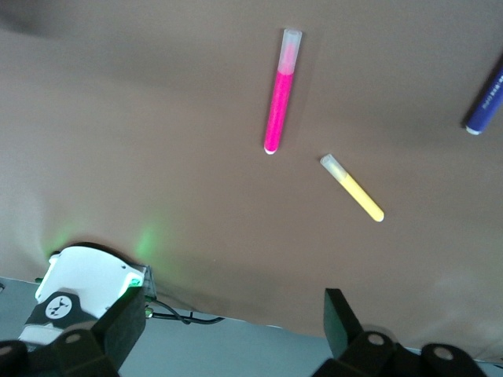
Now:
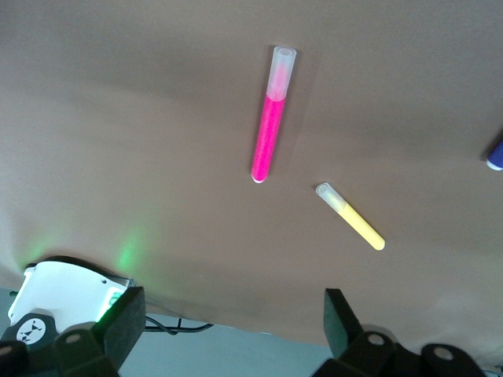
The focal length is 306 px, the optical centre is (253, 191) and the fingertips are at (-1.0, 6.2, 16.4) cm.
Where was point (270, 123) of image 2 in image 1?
[281, 96]
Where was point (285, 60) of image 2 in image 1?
[293, 39]
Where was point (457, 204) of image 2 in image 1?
[446, 172]
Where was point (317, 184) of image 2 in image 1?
[321, 155]
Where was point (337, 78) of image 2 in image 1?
[335, 55]
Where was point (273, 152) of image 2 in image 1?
[283, 124]
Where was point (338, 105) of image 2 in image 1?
[337, 80]
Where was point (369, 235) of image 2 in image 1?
[369, 206]
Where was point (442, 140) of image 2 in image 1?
[427, 110]
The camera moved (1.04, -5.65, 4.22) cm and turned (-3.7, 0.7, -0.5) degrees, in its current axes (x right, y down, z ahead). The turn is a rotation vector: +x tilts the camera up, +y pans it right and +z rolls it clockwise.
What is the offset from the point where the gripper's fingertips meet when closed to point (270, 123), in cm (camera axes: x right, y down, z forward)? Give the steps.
Same point in image 1: (281, 96)
Lens distortion: small
Corrected for the turn = (281, 96) rotated by (3.7, -0.7, 0.5) degrees = (279, 74)
Disparity in y = 74 - 123 = -49 px
Pixels from centre = 74 - 191 = -117 px
Depth = (focal length · move down - pixels from centre · move ahead) / disparity = (306 · (-5.65) - (-117) · 4.22) / (-49) = (-1728.9 - (-493.74)) / (-49) = -1235.16 / (-49) = 25.2 cm
Right of the camera = (x - centre x) · depth / focal length = (270 - 253) · 25.2 / 306 = 1.4 cm
Down from the camera = (y - centre y) · depth / focal length = (123 - 191) · 25.2 / 306 = -5.6 cm
Offset = (right, down, depth) - fingertips = (1.4, -5.6, 25.2) - (-1.0, 6.2, 16.4) = (2.4, -11.8, 8.8) cm
Between the fingers? no
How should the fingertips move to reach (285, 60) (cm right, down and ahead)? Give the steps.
Same point in image 1: (293, 39)
Lens distortion: small
Corrected for the turn = (293, 39) rotated by (3.7, -0.7, 0.5) degrees = (292, 14)
Disparity in y = 14 - 60 = -46 px
Pixels from centre = 14 - 191 = -177 px
Depth = (focal length · move down - pixels from centre · move ahead) / disparity = (306 · (-5.65) - (-177) · 4.22) / (-46) = (-1728.9 - (-746.94)) / (-46) = -981.96 / (-46) = 21.3 cm
Right of the camera = (x - centre x) · depth / focal length = (285 - 253) · 21.3 / 306 = 2.2 cm
Down from the camera = (y - centre y) · depth / focal length = (60 - 191) · 21.3 / 306 = -9.1 cm
Offset = (right, down, depth) - fingertips = (2.2, -9.1, 21.3) - (-1.0, 6.2, 16.4) = (3.2, -15.3, 4.9) cm
Between the fingers? no
